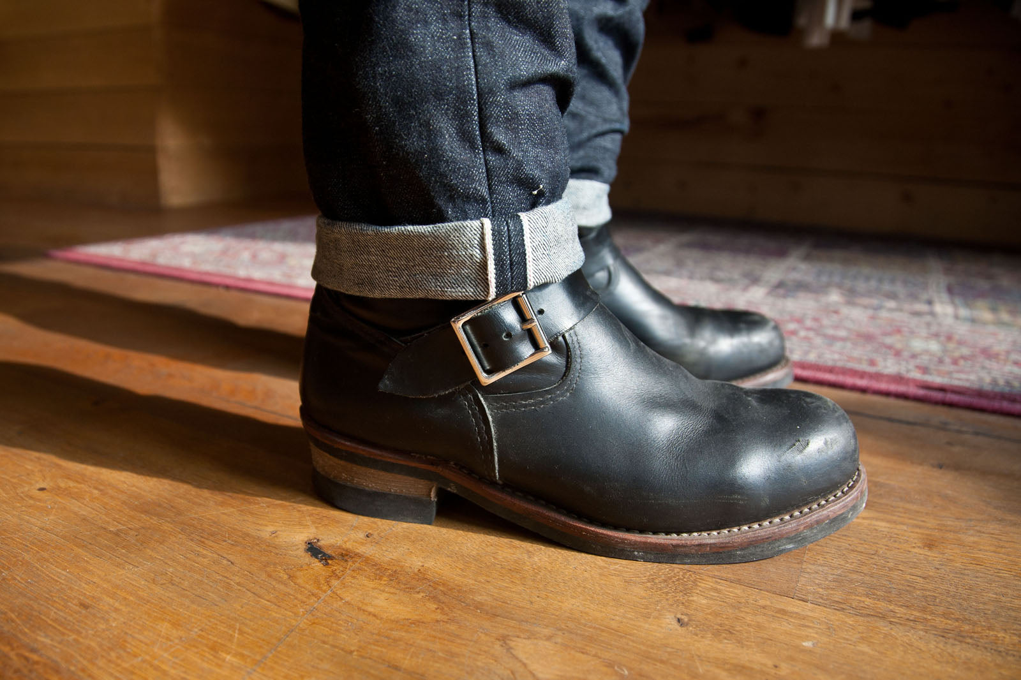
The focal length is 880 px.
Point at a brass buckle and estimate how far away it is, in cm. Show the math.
Pixel: (525, 326)
Edge pixels: (461, 345), (541, 326)
Size in the image = sqrt((541 - 461)^2 + (345 - 326)^2) = 82 px
Actual size: about 4.4 cm
Distance = focal length * actual size / size in the image = 880 * 4.4 / 82 = 47.2 cm
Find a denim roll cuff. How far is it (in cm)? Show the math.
Pixel: (443, 256)
Edge pixels: (313, 265), (580, 248)
Size in the image = sqrt((580 - 313)^2 + (265 - 248)^2) = 268 px
Actual size: about 14.1 cm
Distance = focal length * actual size / size in the image = 880 * 14.1 / 268 = 46.3 cm
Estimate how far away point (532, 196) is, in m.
0.47
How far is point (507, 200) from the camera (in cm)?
45.7
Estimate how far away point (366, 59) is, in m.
0.43
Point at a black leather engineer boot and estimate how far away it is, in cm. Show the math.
Pixel: (566, 431)
Edge pixels: (301, 374), (865, 496)
Size in the image = sqrt((865 - 301)^2 + (496 - 374)^2) = 577 px
Actual size: about 31.8 cm
Distance = focal length * actual size / size in the image = 880 * 31.8 / 577 = 48.5 cm
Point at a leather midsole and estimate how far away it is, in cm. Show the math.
Pixel: (572, 521)
Edge pixels: (319, 467), (850, 508)
Size in the image = sqrt((850 - 319)^2 + (508 - 467)^2) = 533 px
Actual size: about 29.8 cm
Distance = focal length * actual size / size in the image = 880 * 29.8 / 533 = 49.2 cm
